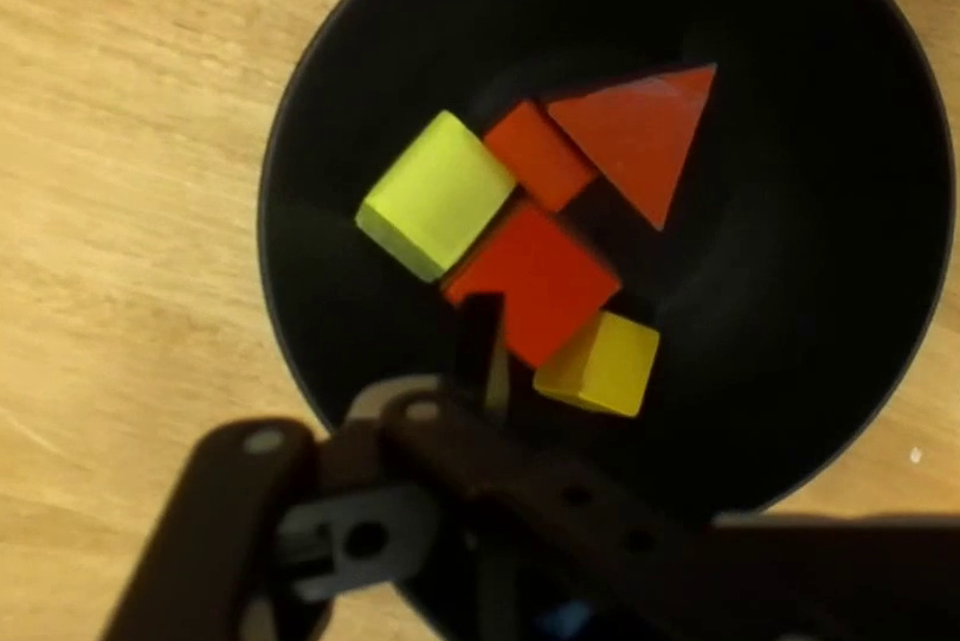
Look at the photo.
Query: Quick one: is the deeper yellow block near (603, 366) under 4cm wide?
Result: Yep.
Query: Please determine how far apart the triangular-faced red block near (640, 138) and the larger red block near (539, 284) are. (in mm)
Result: 49mm.
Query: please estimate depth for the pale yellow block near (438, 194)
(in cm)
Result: 22.6cm.
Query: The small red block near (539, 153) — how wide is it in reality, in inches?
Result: 0.7in.
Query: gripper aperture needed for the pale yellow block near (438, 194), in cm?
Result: 4.0cm.
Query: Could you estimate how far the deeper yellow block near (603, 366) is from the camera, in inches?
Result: 9.9in.
